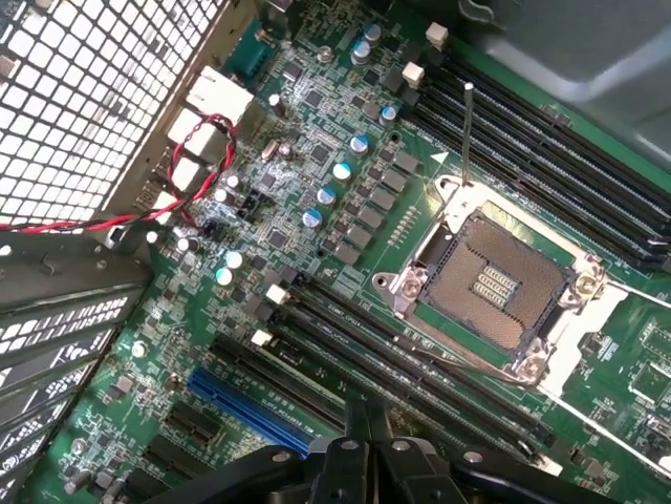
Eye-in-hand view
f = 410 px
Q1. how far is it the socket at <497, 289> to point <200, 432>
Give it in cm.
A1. 16.0 cm

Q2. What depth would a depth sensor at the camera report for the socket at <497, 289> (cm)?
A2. 20.2 cm

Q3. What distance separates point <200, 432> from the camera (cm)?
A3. 19.8 cm

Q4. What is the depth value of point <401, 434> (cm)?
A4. 20.3 cm

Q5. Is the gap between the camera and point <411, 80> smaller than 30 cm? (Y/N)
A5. Y

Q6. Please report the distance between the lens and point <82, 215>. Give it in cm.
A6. 16.0 cm

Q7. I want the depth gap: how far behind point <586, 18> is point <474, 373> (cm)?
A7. 5.1 cm

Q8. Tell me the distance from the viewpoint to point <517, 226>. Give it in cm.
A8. 20.2 cm

